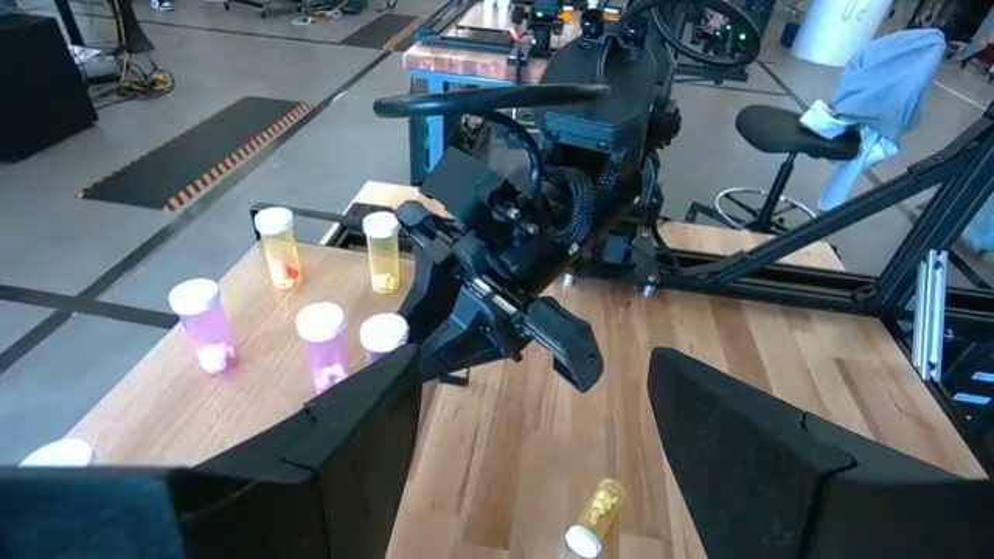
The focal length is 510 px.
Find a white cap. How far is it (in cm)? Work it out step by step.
Location: (319, 320)
Edge pixels: (295, 322), (345, 322)
Size in pixels = 345 - 295 = 50 px
True size ~ 2.8 cm
Depth = focal length * true size / size in pixels = 510 * 2.8 / 50 = 28.6 cm
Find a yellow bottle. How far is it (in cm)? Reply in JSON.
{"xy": [381, 225], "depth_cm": 37.1}
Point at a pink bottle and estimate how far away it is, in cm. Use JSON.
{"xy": [194, 295], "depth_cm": 30.1}
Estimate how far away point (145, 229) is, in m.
2.123
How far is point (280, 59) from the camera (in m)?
3.943
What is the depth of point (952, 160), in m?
0.523
